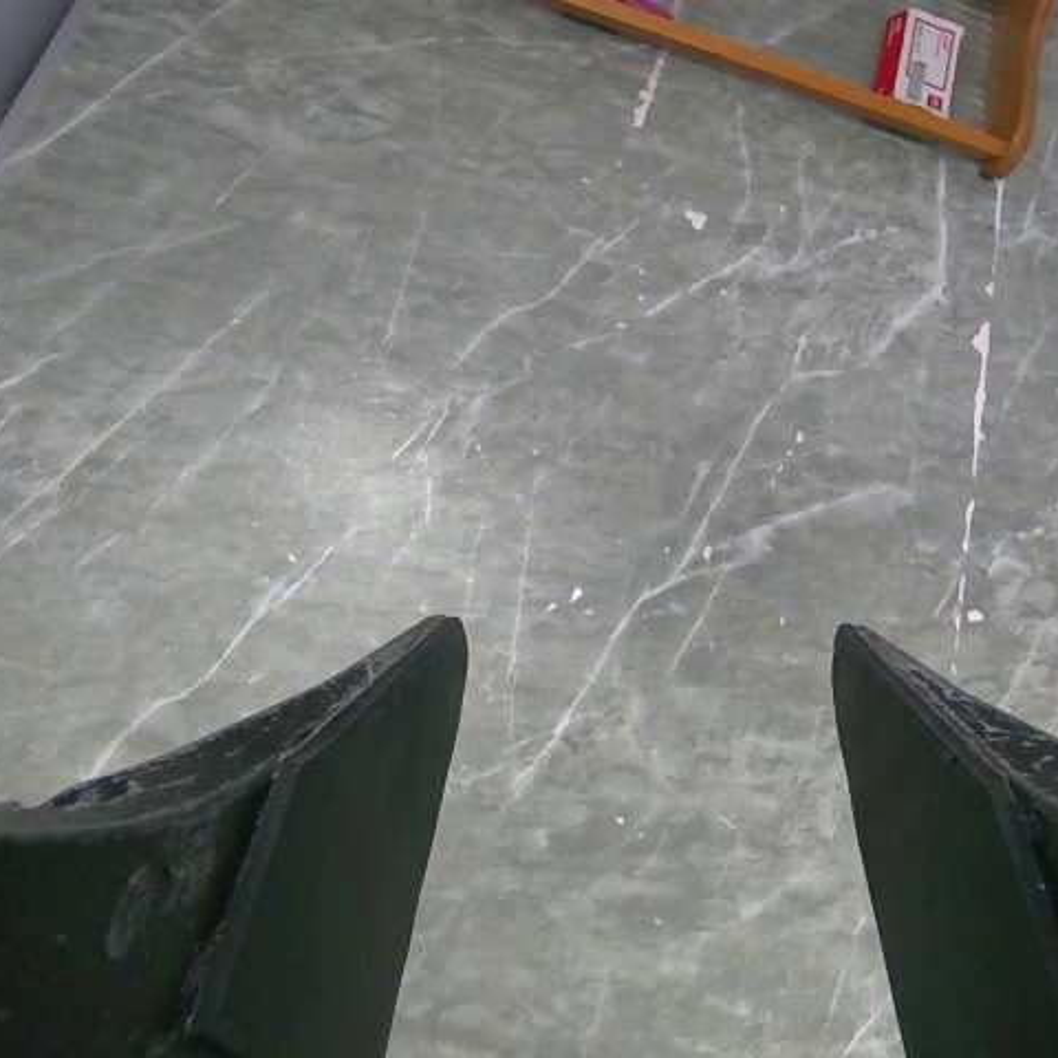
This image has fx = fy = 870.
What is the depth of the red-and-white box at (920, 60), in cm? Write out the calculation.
Real size ≈ 4.5 cm
Edges: (881, 52), (955, 67)
Size in pixels = sqrt((955 - 881)^2 + (67 - 52)^2) = 76 px
Distance from the camera = focal length * real size / size in pixels = 870 * 4.5 / 76 = 51.5 cm
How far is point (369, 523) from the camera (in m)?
0.387
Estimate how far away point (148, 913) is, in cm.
6.2
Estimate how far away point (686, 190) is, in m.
0.476
